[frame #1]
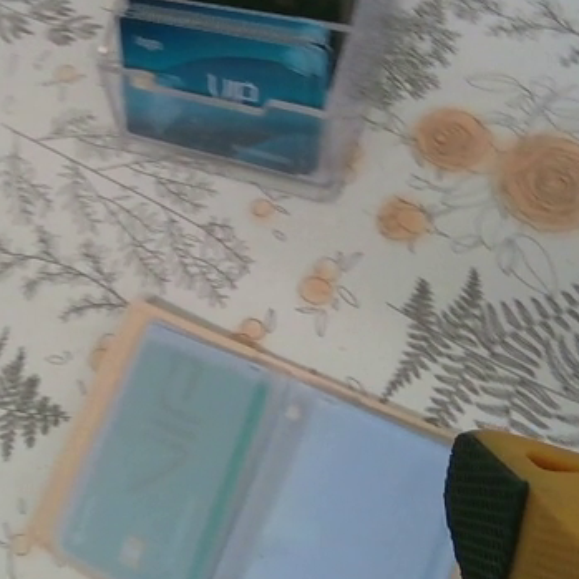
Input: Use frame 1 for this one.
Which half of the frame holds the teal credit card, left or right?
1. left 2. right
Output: 1
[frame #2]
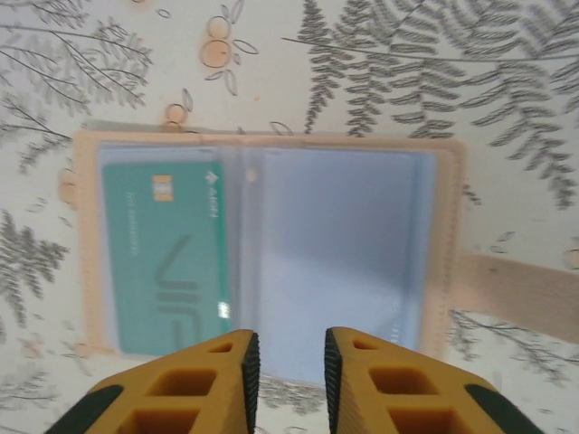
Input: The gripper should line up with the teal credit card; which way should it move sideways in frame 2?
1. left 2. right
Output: 1
